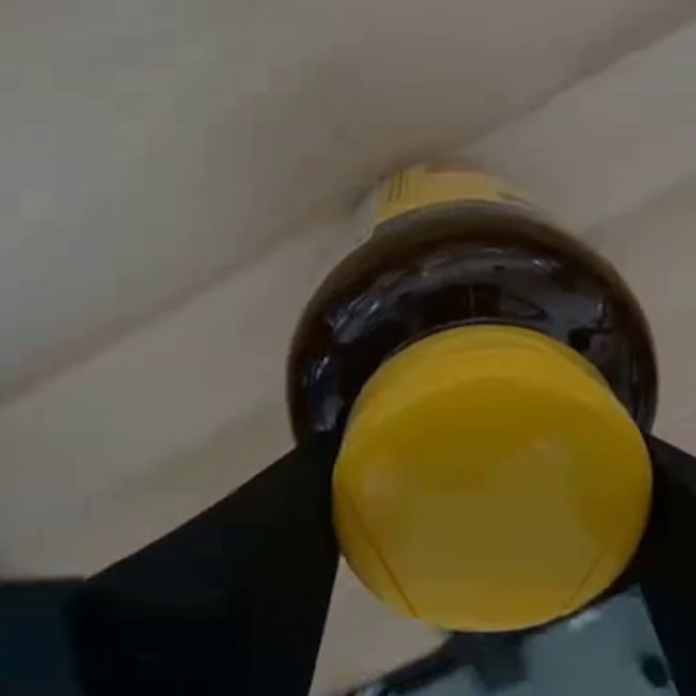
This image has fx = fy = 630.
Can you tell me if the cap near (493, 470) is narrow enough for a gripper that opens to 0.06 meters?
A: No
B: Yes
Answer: B
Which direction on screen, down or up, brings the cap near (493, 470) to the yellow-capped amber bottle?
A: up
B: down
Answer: A
